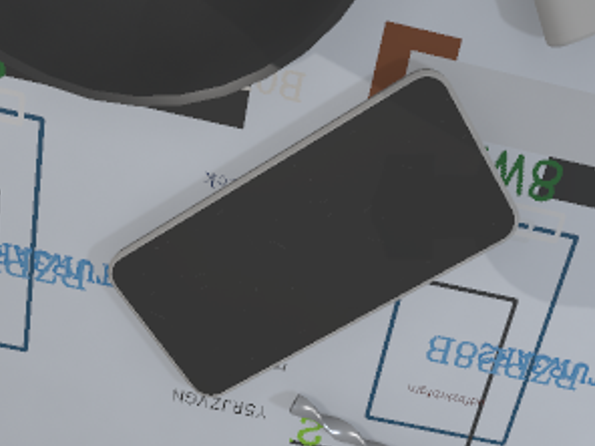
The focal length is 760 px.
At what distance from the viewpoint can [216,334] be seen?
0.30 m

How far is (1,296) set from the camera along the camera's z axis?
0.31 meters

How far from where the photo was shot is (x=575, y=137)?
0.28m

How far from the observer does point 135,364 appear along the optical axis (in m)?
0.31

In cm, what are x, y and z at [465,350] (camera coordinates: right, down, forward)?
(6.8, 5.2, 30.3)

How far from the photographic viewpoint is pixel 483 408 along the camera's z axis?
310mm

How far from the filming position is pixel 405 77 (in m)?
0.27

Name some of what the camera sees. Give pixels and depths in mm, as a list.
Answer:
- phone [318, 236]: 284 mm

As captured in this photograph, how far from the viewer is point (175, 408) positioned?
31.9 cm

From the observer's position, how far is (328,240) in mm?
285
